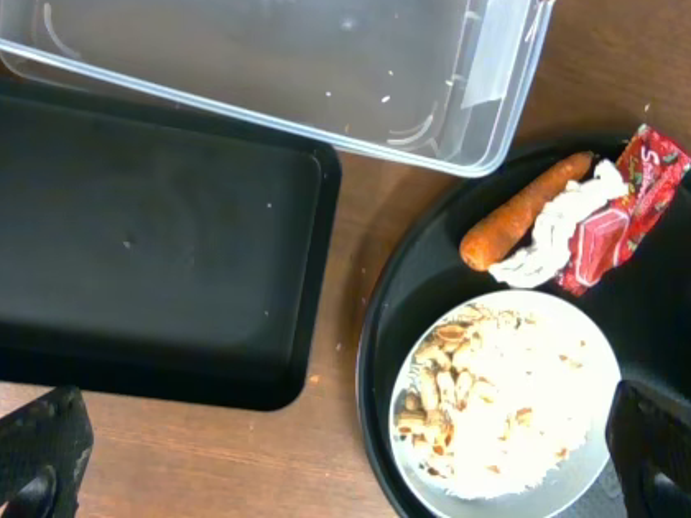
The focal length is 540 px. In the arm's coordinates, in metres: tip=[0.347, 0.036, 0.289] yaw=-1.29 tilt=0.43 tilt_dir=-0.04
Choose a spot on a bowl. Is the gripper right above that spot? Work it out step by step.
Bowl: pixel (566, 484)
Spot straight below the gripper: (293, 250)
Gap right in the picture ≈ 0.218 m
Gap up in the picture ≈ -0.187 m
Picture right, in the arm's axes = (cos(yaw), sin(yaw)) = (cos(-1.29), sin(-1.29)) = (0.277, -0.961)
Picture up, in the arm's axes = (-sin(yaw), cos(yaw)) = (0.961, 0.277)
Move = gap right × picture right + gap up × picture up = 0.218 × (0.277, -0.961) + (-0.187) × (0.961, 0.277) = (-0.119, -0.261) m
Goal = tip + move = (0.347, 0.036) + (-0.119, -0.261) = (0.228, -0.225) m
Distance to move = √((-0.119)² + (-0.261)²) = 0.287 m
Lined up (within 0.02 m)? 0.287 ≥ 0.02, so no
